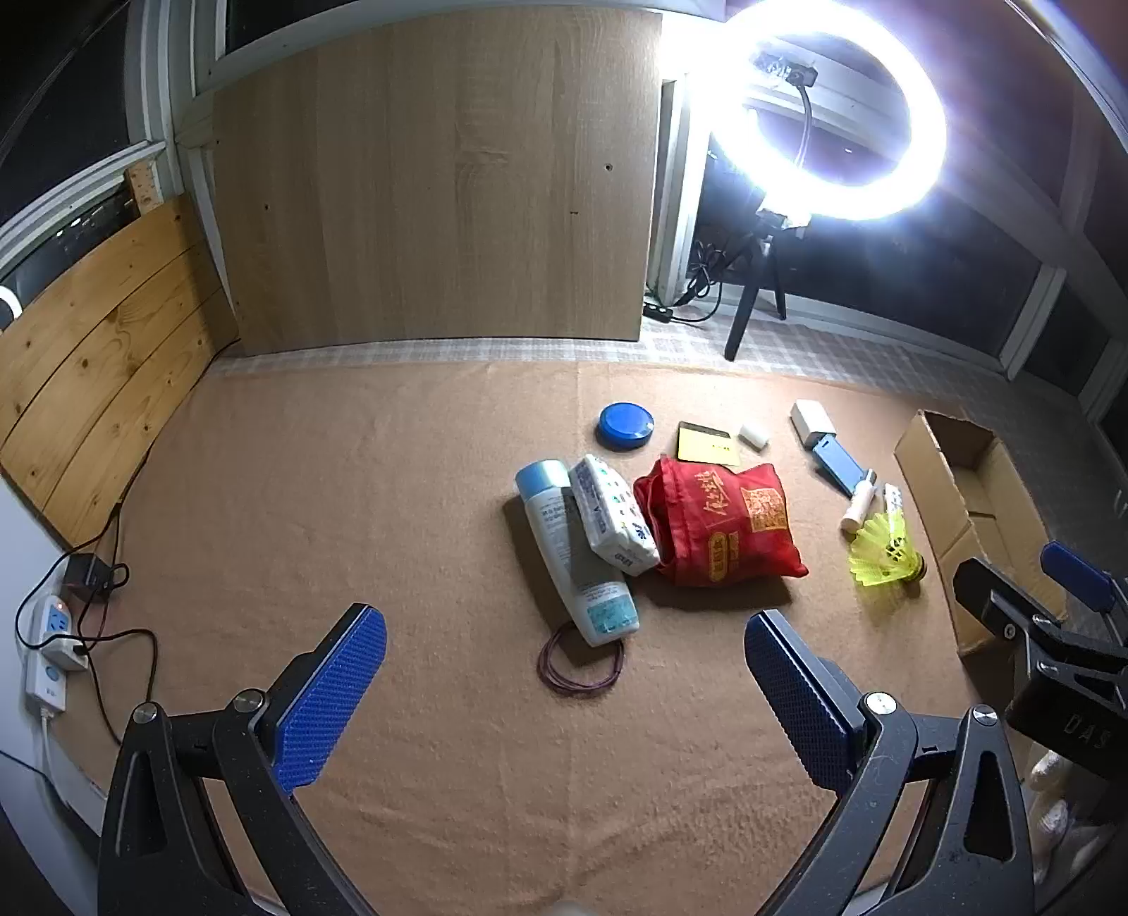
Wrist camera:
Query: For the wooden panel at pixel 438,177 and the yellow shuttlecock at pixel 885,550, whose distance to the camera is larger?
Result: It would be the wooden panel.
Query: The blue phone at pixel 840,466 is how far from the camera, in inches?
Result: 15 in.
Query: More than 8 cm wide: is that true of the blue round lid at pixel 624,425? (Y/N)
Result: N
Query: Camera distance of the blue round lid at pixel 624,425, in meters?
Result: 0.41 m or so.
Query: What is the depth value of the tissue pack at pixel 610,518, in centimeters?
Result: About 28 cm from the camera.
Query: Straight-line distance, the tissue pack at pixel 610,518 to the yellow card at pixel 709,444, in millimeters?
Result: About 184 mm.
